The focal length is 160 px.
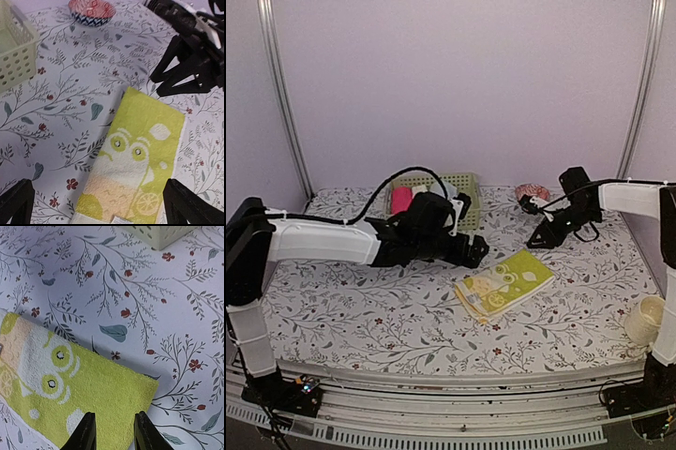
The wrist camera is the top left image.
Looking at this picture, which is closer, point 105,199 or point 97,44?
point 105,199

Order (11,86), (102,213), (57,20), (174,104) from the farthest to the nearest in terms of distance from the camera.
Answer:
(57,20), (174,104), (11,86), (102,213)

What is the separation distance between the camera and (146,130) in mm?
255

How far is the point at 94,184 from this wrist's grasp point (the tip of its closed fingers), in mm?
100

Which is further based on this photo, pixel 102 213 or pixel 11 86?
pixel 11 86

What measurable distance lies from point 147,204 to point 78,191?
9.8 cm

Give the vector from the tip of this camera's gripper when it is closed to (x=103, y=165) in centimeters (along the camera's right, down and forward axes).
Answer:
(-0.3, 2.2, 11.1)

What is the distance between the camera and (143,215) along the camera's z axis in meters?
0.188

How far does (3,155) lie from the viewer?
0.182m

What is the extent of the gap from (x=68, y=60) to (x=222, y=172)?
1.330 feet

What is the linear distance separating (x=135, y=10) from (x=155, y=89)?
364 mm

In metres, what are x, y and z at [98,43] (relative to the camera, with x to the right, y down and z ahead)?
(-0.029, -0.158, 0.342)

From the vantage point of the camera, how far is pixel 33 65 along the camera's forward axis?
0.743ft

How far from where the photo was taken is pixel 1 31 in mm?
276

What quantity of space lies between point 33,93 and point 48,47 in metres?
0.119

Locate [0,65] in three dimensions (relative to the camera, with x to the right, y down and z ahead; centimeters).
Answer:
(-15.1, -6.4, 17.4)

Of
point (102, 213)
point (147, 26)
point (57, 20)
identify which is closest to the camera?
point (102, 213)

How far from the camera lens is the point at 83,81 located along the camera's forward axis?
27.9cm

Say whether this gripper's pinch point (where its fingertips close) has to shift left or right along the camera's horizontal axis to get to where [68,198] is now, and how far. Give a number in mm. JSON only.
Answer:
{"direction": "left", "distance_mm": 48}

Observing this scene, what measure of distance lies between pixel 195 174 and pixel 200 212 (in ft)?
0.786

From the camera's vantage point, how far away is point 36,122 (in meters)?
0.221

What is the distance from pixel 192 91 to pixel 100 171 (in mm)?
167

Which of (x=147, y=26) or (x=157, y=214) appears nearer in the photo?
(x=157, y=214)

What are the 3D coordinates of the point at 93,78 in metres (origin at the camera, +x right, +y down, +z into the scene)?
(-0.035, -0.062, 0.288)

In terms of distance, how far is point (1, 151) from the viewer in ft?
0.601

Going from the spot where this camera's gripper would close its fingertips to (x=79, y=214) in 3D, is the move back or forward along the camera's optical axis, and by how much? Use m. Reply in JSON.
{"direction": "forward", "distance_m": 0.066}

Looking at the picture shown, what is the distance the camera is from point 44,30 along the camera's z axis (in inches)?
12.51
